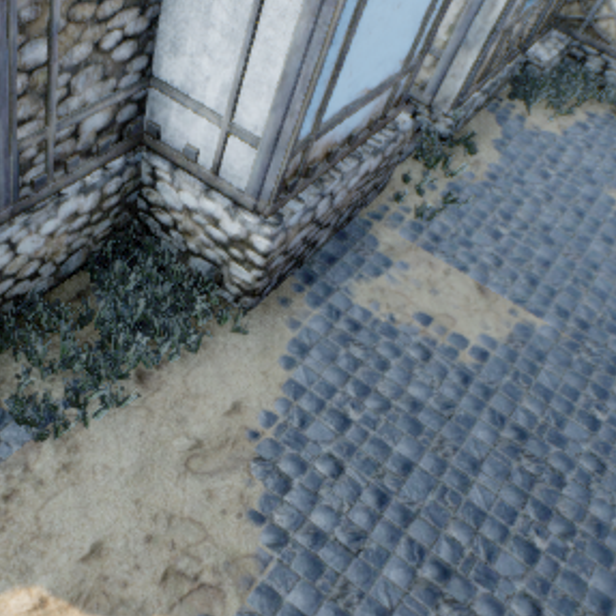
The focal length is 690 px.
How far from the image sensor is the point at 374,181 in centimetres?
902

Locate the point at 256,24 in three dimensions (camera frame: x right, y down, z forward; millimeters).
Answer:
(-489, -2249, 6066)

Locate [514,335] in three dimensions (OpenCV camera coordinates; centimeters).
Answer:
(225, 40, 854)

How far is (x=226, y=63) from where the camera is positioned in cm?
639

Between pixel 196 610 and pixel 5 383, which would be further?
pixel 5 383

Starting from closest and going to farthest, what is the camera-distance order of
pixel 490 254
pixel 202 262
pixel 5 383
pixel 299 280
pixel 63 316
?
1. pixel 5 383
2. pixel 63 316
3. pixel 202 262
4. pixel 299 280
5. pixel 490 254

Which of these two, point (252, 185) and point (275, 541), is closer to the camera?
point (275, 541)

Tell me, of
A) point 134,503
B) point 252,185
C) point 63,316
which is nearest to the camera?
point 134,503

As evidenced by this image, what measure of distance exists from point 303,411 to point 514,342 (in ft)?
9.61

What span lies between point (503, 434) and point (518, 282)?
8.34 feet

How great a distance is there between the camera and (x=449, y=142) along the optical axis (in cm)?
1109

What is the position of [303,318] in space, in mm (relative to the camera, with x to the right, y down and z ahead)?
(-96, 158, 7654)

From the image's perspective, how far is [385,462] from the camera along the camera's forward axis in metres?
6.61

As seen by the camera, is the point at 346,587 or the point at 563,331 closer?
the point at 346,587

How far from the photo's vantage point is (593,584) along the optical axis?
21.0 ft

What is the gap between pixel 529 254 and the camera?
32.2 feet

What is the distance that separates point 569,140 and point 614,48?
2658 mm

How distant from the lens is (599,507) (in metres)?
7.09

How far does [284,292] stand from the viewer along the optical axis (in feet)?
25.7

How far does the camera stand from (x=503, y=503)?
6.74 metres

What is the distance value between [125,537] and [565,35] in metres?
12.5

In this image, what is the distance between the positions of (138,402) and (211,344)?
43.4 inches

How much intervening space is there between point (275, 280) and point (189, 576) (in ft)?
11.5
